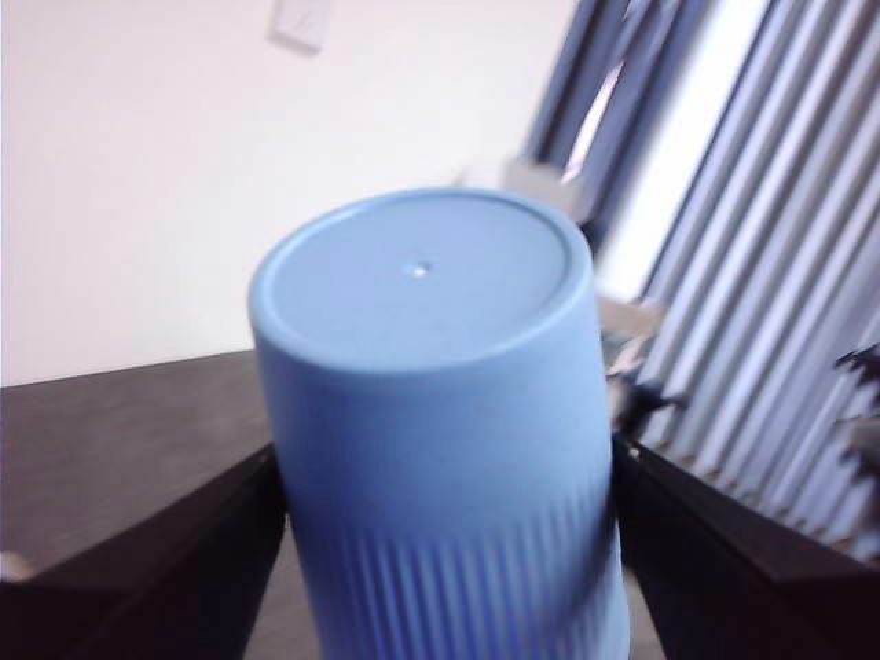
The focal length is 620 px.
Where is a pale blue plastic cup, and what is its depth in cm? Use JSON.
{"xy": [428, 345], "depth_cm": 8.4}
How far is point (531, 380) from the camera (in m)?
0.09
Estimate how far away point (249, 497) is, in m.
0.11
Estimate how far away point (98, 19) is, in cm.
61.6
